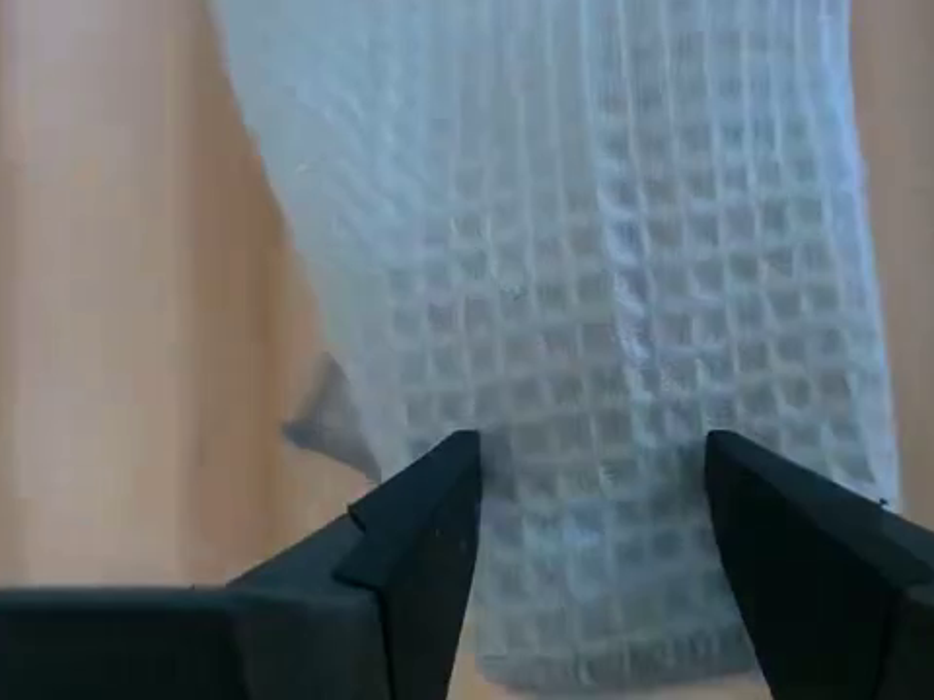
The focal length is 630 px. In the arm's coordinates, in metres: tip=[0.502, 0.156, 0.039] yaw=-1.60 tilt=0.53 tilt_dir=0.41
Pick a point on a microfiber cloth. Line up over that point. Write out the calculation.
Microfiber cloth: pixel (594, 292)
Spot straight below the gripper: (600, 464)
Error right in the image ~ 0.001 m
Error up in the image ~ 0.029 m
Image right, in the arm's axes = (cos(yaw), sin(yaw)) = (cos(-1.60), sin(-1.60)) = (-0.029, -1.000)
Image up, in the arm's axes = (-sin(yaw), cos(yaw)) = (1.000, -0.029)
Move = error right * image right + error up * image up = 0.001 * (-0.029, -1.000) + 0.029 * (1.000, -0.029) = (0.029, -0.002) m
Goal = tip + move = (0.502, 0.156) + (0.029, -0.002) = (0.531, 0.154) m
Length of the move = sqrt(0.029**2 + (-0.002)**2) = 0.029 m
Lined up to begin with (within 0.02 m)? 0.029 >= 0.02, so no
